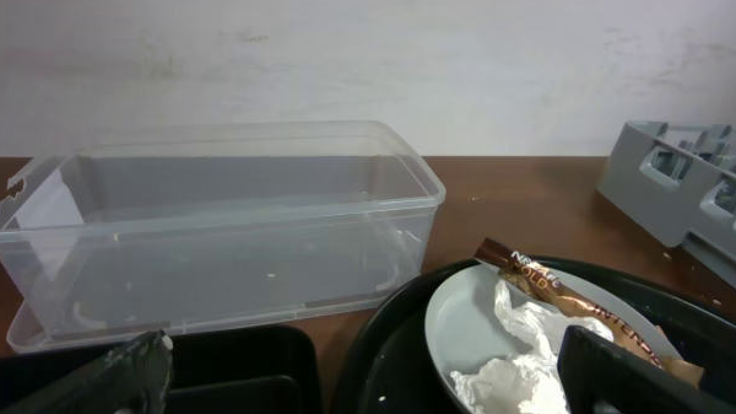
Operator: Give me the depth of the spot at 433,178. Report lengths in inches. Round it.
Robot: Approximately 13 in.
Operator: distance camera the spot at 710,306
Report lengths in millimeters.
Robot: Somewhere near 343 mm.
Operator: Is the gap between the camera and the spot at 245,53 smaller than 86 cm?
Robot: yes
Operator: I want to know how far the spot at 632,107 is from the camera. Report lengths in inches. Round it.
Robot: The spot at 632,107 sits about 27 in away.
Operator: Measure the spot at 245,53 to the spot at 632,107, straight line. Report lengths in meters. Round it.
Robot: The distance is about 0.64 m.
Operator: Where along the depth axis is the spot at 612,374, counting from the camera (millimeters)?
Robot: Roughly 76 mm.
